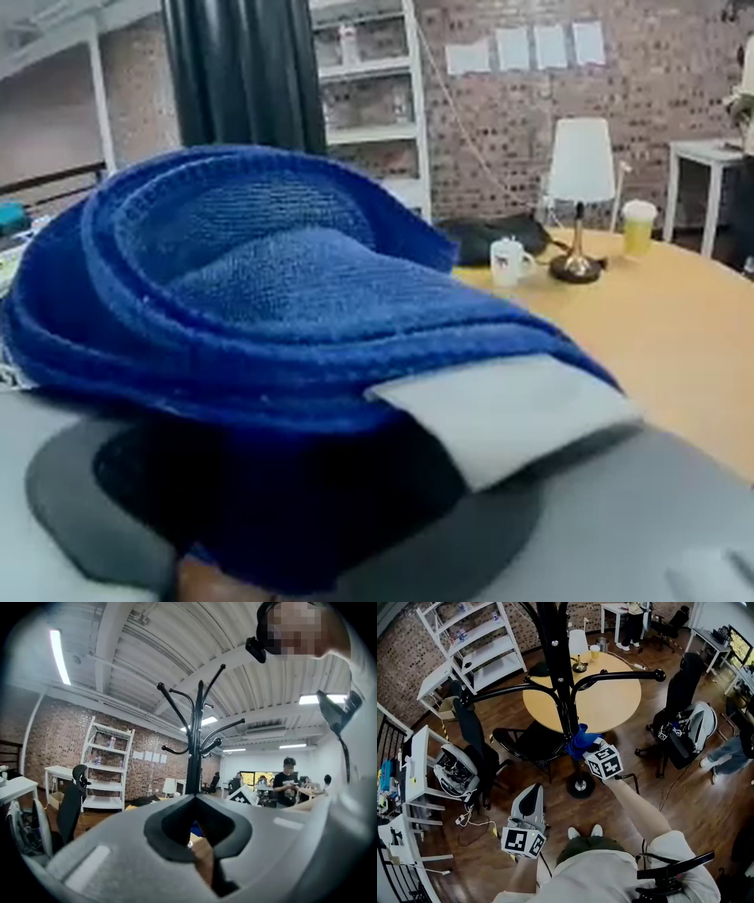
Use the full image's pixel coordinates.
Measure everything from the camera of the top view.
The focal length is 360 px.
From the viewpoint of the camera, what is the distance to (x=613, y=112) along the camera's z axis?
2.039 meters

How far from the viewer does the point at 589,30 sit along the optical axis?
5.889 feet

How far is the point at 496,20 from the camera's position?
6.083 feet

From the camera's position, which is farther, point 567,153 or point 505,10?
point 505,10

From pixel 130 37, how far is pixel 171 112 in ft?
2.897

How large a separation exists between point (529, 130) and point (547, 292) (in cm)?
186.1

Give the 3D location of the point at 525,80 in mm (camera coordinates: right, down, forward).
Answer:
(1036, -1342, 2029)

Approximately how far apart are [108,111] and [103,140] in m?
0.300

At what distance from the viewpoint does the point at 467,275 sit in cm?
91.9

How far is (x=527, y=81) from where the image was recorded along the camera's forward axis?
2035mm

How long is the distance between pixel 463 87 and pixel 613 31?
1091 mm

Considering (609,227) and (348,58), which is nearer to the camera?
(348,58)

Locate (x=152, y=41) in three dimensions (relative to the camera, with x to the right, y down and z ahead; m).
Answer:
(-1.903, -2.132, 2.132)

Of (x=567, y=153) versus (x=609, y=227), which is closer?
(x=567, y=153)

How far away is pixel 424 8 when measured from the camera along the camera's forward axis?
6.119 ft

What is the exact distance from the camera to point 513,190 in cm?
241.5

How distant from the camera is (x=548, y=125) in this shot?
2.154 metres
